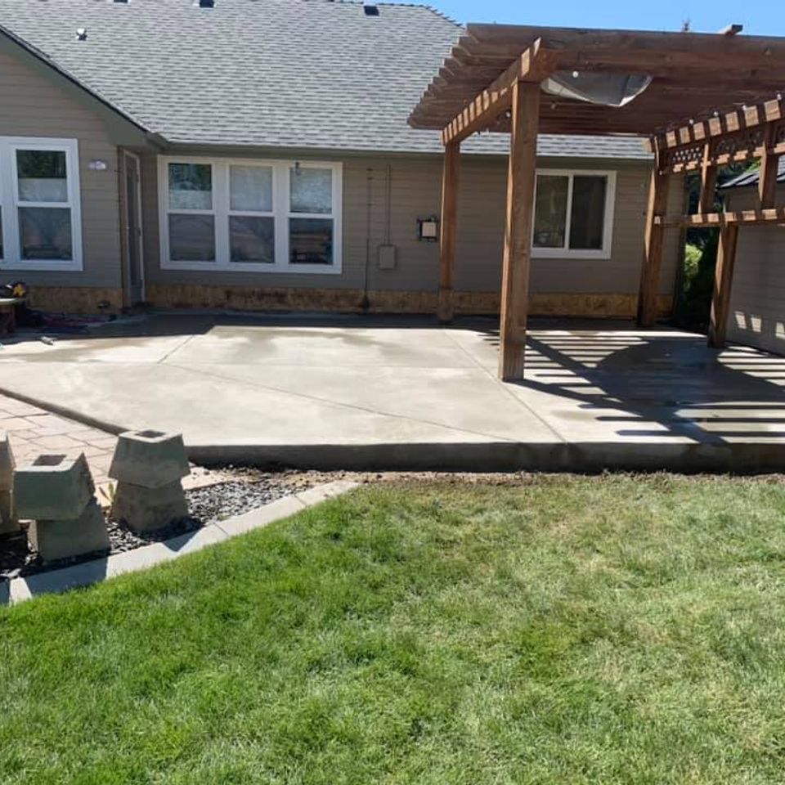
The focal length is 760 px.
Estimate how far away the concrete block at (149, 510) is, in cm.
358.4
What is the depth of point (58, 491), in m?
3.131
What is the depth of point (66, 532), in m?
3.262
